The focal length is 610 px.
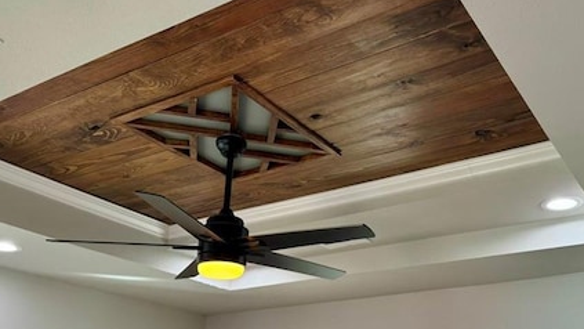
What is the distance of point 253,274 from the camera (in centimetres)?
432

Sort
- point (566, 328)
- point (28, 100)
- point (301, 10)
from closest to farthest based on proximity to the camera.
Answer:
point (301, 10) < point (28, 100) < point (566, 328)

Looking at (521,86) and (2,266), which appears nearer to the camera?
(521,86)

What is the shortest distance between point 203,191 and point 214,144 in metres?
0.62

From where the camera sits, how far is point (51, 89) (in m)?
2.39

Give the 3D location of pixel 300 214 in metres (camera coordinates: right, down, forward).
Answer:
(0.05, 0.29, 3.48)

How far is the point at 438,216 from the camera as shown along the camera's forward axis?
3.27m

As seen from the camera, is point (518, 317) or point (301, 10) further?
point (518, 317)

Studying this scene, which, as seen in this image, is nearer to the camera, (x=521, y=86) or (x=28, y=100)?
(x=521, y=86)

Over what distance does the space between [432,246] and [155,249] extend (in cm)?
173

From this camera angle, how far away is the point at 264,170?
9.94ft

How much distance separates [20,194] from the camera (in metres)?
3.17

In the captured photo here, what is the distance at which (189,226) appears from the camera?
7.79 feet

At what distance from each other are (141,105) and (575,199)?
2.11m

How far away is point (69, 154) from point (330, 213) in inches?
54.0

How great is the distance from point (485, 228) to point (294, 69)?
1.80 m

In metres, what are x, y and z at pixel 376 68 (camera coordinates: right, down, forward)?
(0.30, -0.34, 2.17)

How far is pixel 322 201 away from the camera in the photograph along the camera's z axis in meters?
3.34

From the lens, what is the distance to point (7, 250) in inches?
140

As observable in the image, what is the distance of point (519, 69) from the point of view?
63.3 inches

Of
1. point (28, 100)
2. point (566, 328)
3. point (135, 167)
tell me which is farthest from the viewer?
point (566, 328)

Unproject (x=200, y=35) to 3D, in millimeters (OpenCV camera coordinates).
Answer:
(-299, -426, 2047)

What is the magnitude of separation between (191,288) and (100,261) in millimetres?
820
